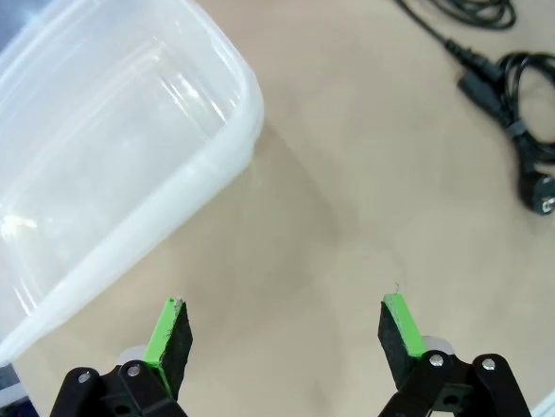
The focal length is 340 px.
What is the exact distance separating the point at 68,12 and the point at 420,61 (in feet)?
1.04

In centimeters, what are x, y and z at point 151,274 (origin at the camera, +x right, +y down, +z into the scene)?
(-11.3, 5.9, 29.1)

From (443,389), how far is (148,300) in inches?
10.44

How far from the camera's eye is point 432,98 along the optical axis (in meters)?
0.28

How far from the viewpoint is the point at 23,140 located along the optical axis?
0.28 metres

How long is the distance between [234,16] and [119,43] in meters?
0.12

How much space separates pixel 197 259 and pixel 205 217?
0.04 m

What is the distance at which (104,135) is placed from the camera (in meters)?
0.30

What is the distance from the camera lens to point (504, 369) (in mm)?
80

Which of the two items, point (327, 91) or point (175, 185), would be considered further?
point (327, 91)

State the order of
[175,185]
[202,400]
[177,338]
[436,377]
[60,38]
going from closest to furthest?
[436,377] < [177,338] < [175,185] < [60,38] < [202,400]

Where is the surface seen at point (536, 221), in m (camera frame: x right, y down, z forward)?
(0.246, 0.011, 0.260)

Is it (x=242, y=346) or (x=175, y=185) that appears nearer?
(x=175, y=185)

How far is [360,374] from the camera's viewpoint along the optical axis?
265 mm

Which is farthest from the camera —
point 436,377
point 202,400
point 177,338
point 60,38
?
point 202,400

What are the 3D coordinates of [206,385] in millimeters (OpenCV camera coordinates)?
(-65, 159, 277)

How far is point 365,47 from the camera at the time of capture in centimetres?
29.2

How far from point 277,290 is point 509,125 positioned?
0.847 ft

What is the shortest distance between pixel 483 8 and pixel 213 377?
0.47m

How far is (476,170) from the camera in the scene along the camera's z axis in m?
0.27

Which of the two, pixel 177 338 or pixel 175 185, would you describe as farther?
pixel 175 185

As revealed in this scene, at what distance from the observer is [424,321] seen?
264 mm

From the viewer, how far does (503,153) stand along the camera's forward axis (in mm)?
270
